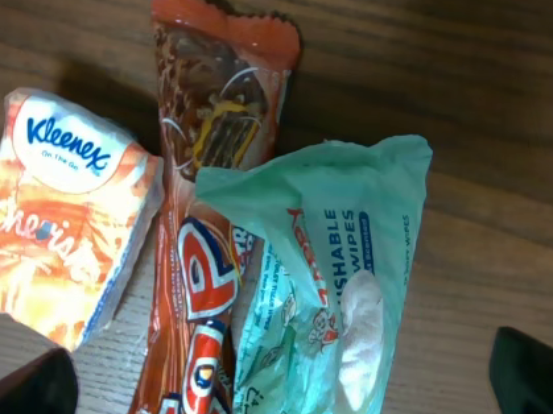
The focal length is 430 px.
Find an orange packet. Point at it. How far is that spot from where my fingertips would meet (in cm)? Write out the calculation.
Where the fingertips would meet: at (269, 378), depth: about 9.5 cm
Orange packet: at (70, 198), depth: about 13.3 cm
Ahead = object depth - fingertip depth = 13.3 - 9.5 = 3.8 cm
Right of the fingertips: about -6.2 cm
Down from the fingertips: about -4.2 cm
Distance = sqrt(ahead^2 + right^2 + down^2) = sqrt(3.8^2 + (-6.2)^2 + (-4.2)^2) = 8.4 cm
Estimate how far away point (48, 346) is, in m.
0.171
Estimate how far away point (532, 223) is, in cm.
16.0
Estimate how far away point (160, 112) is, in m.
0.145
